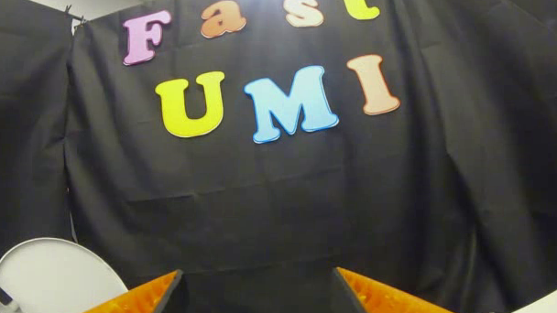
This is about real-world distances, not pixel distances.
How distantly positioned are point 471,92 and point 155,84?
1.33 meters

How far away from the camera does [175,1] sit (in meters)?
1.40

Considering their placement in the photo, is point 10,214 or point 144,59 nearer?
point 10,214

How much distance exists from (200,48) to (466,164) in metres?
1.27

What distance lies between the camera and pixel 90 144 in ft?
3.91

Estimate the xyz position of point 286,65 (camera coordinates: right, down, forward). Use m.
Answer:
(0.037, -0.458, 1.264)

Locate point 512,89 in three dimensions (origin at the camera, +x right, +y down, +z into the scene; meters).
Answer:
(0.733, -0.230, 0.703)

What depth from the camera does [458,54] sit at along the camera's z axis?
943 millimetres

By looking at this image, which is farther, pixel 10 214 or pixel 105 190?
pixel 105 190

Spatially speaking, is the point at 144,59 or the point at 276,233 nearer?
the point at 276,233

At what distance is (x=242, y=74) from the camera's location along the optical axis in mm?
1273

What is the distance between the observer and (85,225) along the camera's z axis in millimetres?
1111

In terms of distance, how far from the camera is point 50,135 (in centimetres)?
111.1

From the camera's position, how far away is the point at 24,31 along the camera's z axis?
1.01 m

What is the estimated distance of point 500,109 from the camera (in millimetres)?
767

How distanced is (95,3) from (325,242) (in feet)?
9.85

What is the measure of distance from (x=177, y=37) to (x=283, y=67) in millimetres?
589

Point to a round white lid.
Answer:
(53, 277)
